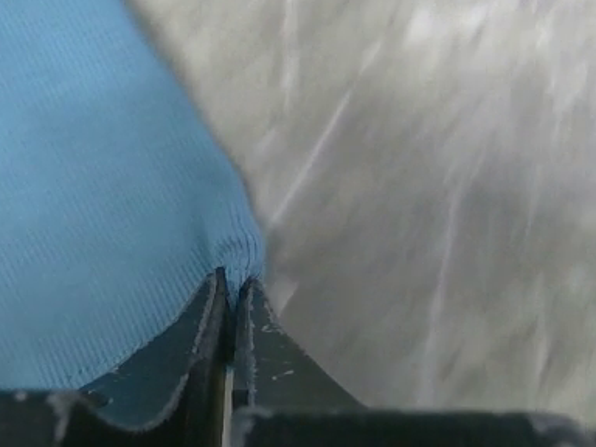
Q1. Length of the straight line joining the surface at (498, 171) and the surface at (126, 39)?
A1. 0.104 metres

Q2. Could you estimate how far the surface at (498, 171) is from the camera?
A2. 0.170 metres

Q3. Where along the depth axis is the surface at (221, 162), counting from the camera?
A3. 0.149 metres

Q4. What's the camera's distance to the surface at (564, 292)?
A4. 0.181 metres

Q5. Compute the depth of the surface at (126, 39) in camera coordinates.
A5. 0.139 metres

